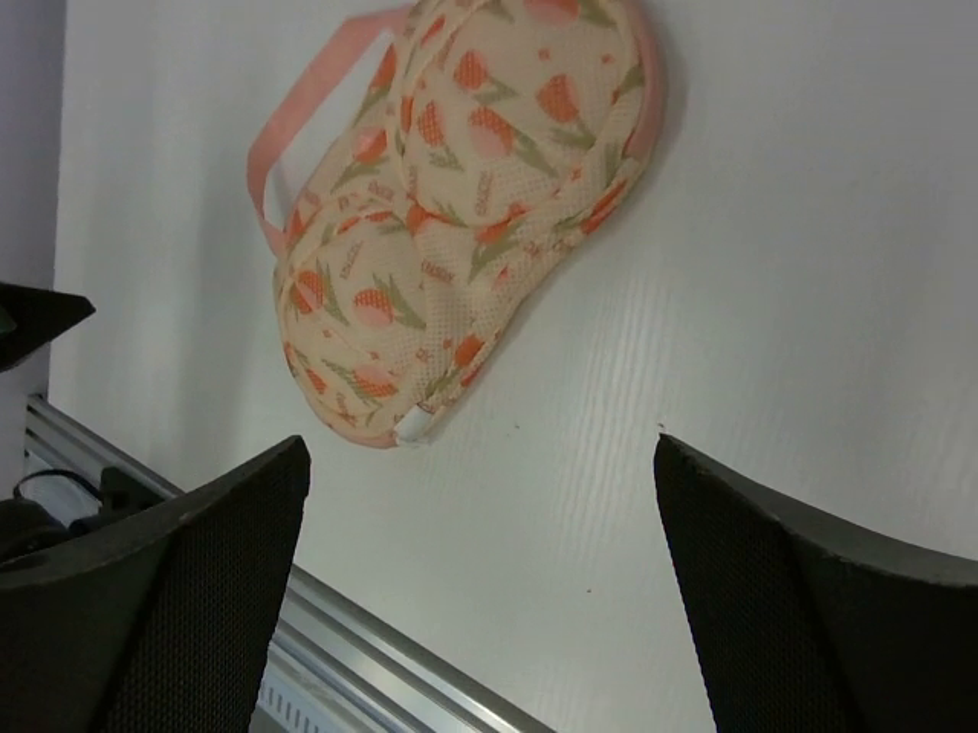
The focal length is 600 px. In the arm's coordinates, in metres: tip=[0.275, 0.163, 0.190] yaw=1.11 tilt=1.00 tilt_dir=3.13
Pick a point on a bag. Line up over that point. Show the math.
Bag: pixel (505, 129)
Where the gripper would land: (679, 407)
Error right in the picture ~ -0.068 m
Error up in the picture ~ 0.136 m
Picture right, in the arm's axes = (cos(yaw), sin(yaw)) = (cos(1.11), sin(1.11)) = (0.445, 0.896)
Picture up, in the arm's axes = (-sin(yaw), cos(yaw)) = (-0.896, 0.445)
Move = error right * picture right + error up * picture up = -0.068 * (0.445, 0.896) + 0.136 * (-0.896, 0.445) = (-0.152, 0.000) m
New position = tip + move = (0.275, 0.163) + (-0.152, 0.000) = (0.123, 0.163) m
Length of the move = sqrt((-0.152)**2 + 0.000**2) = 0.152 m
Lined up before moving (within 0.02 m)? 0.152 >= 0.02, so no
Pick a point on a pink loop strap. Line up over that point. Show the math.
Pink loop strap: pixel (355, 37)
Where the gripper would land: (679, 407)
Error right in the picture ~ -0.207 m
Error up in the picture ~ 0.241 m
Picture right, in the arm's axes = (cos(yaw), sin(yaw)) = (cos(1.11), sin(1.11)) = (0.445, 0.896)
Picture up, in the arm's axes = (-sin(yaw), cos(yaw)) = (-0.896, 0.445)
Move = error right * picture right + error up * picture up = -0.207 * (0.445, 0.896) + 0.241 * (-0.896, 0.445) = (-0.308, -0.078) m
New position = tip + move = (0.275, 0.163) + (-0.308, -0.078) = (-0.033, 0.085) m
Length of the move = sqrt((-0.308)**2 + (-0.078)**2) = 0.318 m
Lined up before moving (within 0.02 m)? 0.318 >= 0.02, so no
